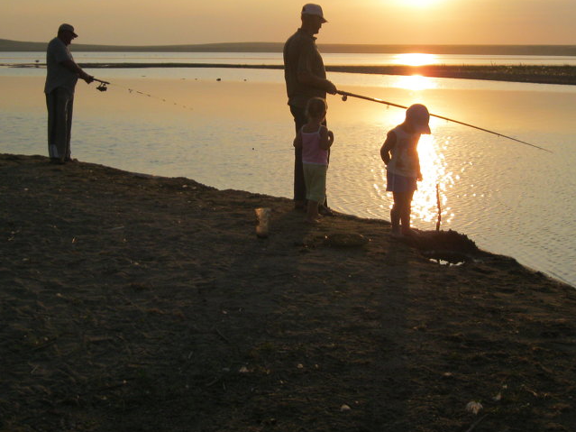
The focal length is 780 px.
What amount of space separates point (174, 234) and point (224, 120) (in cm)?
1532

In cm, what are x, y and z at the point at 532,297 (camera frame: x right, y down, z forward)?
(187, 62, 600)

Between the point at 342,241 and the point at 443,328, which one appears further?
the point at 342,241

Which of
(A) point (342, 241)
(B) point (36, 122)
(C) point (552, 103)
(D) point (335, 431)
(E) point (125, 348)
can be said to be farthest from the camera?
(C) point (552, 103)

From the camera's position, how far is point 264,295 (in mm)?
5537

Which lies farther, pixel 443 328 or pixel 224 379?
pixel 443 328

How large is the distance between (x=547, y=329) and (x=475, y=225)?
412cm

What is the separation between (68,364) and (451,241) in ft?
13.6

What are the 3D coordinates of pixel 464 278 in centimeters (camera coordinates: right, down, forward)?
(144, 51, 640)

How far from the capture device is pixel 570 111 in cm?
2545

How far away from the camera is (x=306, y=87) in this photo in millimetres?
8198

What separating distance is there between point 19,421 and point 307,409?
1.37 meters

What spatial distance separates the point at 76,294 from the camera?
210 inches

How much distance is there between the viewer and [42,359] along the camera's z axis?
14.3 ft

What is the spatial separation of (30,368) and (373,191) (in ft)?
25.0

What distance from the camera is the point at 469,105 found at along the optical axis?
28136mm

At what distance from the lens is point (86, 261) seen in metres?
6.05

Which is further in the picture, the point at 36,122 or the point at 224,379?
the point at 36,122

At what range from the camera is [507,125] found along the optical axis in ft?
68.5

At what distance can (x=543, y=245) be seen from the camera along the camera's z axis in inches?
328

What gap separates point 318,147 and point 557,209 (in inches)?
161

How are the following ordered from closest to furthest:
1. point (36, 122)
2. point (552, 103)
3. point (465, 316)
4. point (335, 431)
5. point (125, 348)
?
point (335, 431), point (125, 348), point (465, 316), point (36, 122), point (552, 103)

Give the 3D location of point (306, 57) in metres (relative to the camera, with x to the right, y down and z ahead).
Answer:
(0.19, -1.64, 8.00)
